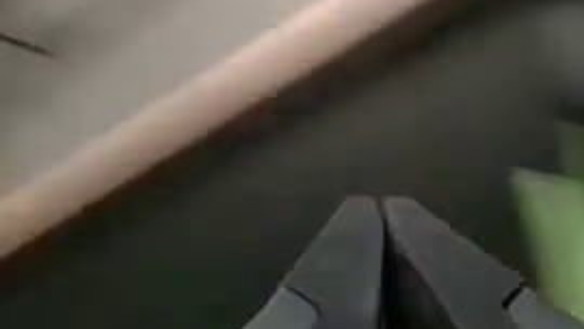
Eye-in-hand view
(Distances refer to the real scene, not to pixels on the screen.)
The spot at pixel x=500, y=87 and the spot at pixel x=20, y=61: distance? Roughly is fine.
roughly 246 centimetres
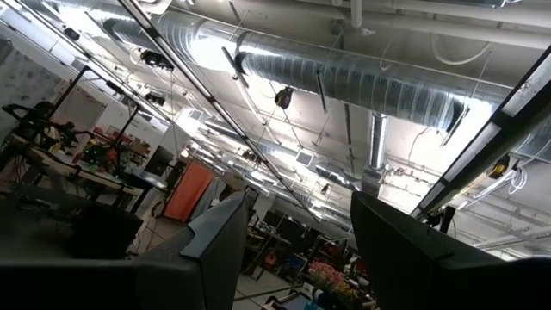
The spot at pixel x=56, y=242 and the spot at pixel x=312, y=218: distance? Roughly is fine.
roughly 423 centimetres
